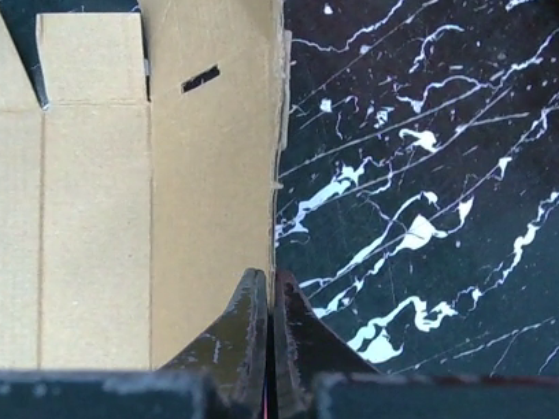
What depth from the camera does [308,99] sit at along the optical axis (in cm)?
26.6

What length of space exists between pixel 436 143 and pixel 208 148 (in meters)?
0.14

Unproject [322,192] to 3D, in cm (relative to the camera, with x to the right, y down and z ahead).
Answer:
(2.1, -0.8, 26.5)

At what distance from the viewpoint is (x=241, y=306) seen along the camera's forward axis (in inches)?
4.46

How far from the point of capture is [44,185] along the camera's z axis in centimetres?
23.2

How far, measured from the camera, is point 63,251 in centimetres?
23.2

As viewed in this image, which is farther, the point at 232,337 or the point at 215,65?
the point at 215,65

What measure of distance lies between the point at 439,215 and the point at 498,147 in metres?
0.05

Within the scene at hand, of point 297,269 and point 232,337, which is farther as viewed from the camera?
point 297,269

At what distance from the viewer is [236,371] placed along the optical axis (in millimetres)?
80

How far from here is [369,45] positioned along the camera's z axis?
0.27 metres

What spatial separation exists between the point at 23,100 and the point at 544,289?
0.907 ft

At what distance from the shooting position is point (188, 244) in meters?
0.21

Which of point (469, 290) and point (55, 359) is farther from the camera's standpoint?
point (469, 290)

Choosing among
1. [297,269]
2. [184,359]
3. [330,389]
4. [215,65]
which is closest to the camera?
[330,389]

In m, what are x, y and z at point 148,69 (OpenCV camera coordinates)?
(-0.058, -0.063, 0.240)

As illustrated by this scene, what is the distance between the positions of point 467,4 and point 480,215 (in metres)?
0.11

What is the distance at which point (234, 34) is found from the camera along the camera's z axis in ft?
0.57

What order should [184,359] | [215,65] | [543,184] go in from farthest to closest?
[543,184] → [215,65] → [184,359]

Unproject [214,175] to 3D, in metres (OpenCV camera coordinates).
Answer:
(-0.023, -0.012, 0.190)

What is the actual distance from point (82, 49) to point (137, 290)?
0.11 metres

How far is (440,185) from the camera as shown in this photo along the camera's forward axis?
10.97 inches

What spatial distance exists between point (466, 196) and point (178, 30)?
0.547 ft
